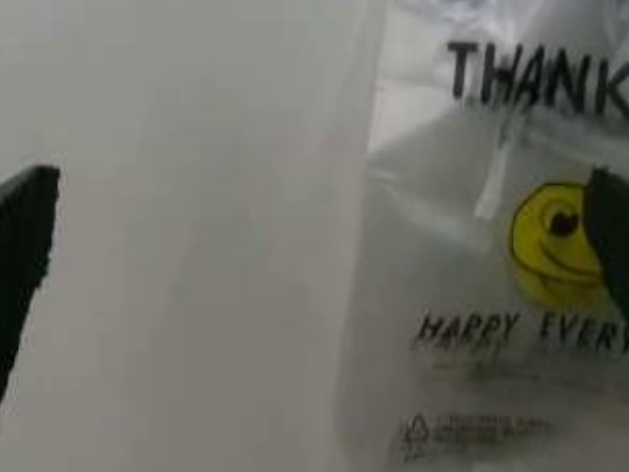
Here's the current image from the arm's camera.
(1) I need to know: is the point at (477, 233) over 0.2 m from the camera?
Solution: Yes.
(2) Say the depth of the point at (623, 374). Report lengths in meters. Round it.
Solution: 0.46
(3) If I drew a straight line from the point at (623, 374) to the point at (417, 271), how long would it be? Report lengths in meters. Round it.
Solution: 0.15
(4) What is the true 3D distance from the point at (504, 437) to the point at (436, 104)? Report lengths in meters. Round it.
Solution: 0.18
